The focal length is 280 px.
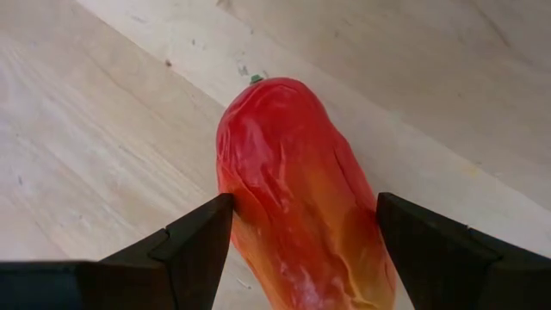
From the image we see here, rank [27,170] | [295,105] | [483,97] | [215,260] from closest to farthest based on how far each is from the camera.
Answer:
[215,260], [295,105], [483,97], [27,170]

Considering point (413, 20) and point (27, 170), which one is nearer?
point (413, 20)

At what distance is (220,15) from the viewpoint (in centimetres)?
16.8

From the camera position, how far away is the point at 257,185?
10.5 cm

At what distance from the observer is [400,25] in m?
0.147

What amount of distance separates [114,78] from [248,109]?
12.4 centimetres

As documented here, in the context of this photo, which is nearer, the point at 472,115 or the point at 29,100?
the point at 472,115

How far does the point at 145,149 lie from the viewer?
6.92 inches

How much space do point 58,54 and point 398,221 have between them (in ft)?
0.770

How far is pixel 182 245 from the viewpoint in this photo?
6.4 centimetres

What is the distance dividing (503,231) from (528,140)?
0.149 ft

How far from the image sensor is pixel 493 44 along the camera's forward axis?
13.7cm

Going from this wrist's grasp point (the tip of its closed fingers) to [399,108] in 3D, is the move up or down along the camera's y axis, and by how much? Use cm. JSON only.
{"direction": "up", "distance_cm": 4.3}

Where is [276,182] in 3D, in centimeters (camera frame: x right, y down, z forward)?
(0.0, 1.0, 10.3)

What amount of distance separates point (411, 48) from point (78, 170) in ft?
0.718

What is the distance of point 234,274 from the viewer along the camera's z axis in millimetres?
162

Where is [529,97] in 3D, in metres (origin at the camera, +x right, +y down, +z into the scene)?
(0.122, -0.028, 0.134)

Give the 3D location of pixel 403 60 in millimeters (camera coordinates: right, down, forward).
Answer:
(66, -50, 146)

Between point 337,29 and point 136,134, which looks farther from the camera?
point 136,134

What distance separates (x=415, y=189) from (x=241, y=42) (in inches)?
4.99

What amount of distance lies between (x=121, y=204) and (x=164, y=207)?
0.031 m

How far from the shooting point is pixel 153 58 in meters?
0.176

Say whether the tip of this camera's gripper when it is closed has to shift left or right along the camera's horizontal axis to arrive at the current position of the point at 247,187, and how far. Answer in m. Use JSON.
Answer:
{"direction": "left", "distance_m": 0.022}

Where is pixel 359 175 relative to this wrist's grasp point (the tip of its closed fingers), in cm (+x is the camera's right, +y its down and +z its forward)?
(2.3, -1.1, 0.5)

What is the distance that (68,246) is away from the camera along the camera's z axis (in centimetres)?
18.6

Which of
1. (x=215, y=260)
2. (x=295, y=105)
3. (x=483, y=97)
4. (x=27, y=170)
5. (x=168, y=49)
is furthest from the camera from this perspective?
(x=27, y=170)

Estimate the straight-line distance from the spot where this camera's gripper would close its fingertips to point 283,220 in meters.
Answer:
0.012
